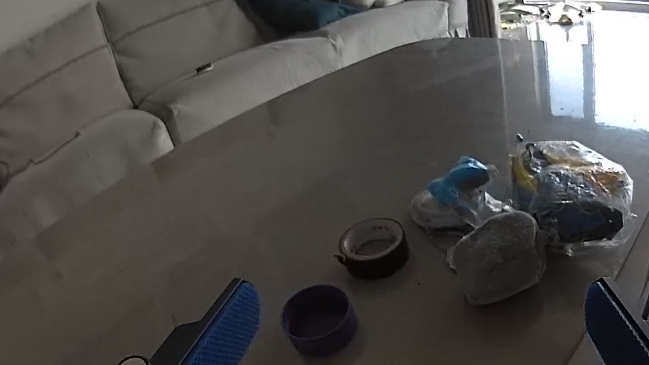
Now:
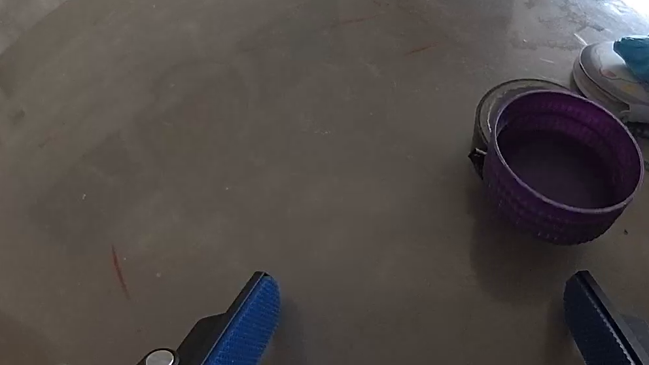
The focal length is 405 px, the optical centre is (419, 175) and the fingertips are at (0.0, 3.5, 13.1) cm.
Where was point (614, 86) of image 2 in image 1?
[423, 211]
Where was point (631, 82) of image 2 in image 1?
[434, 206]
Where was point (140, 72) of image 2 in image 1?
[172, 249]
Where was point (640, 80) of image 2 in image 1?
[439, 204]
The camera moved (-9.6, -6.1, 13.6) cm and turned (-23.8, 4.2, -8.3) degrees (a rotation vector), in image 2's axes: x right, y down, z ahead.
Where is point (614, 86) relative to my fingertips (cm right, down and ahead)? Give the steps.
Match in image 1: (423, 211)
Lens distortion: too large to triangulate
Depth by eye ≈ 15.6 cm
Right of the camera ≈ 8.4 cm
Down from the camera ≈ -3.8 cm
From the fingertips = (right, down, depth) - fingertips = (8.4, -3.8, 15.6) - (0.0, 3.5, 13.1) = (8.4, -7.3, 2.5) cm
Would closing now pinch that exact spot? no
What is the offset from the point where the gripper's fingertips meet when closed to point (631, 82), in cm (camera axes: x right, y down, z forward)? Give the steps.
Match in image 1: (434, 206)
Lens distortion: too large to triangulate
Depth by eye ≈ 15.3 cm
Right of the camera ≈ 9.1 cm
Down from the camera ≈ -4.0 cm
From the fingertips = (right, down, depth) - fingertips = (9.1, -4.0, 15.3) - (0.0, 3.5, 13.1) = (9.1, -7.5, 2.2) cm
Would closing now pinch that exact spot? no
